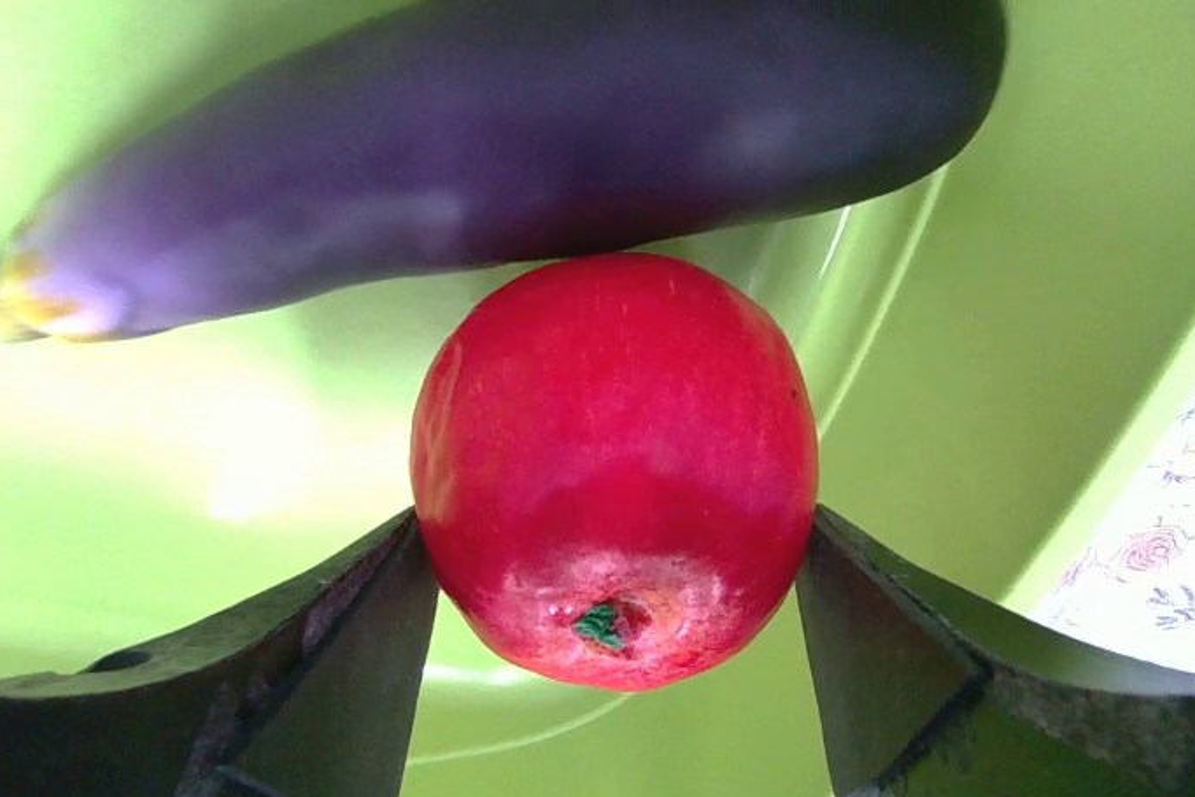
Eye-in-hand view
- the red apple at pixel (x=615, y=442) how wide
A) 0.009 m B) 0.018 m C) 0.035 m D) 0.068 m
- D)
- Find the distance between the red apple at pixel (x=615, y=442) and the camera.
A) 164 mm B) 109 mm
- B)
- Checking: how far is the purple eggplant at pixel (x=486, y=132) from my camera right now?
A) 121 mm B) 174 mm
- A)
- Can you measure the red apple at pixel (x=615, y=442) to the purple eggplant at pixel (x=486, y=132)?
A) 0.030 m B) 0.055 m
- B)
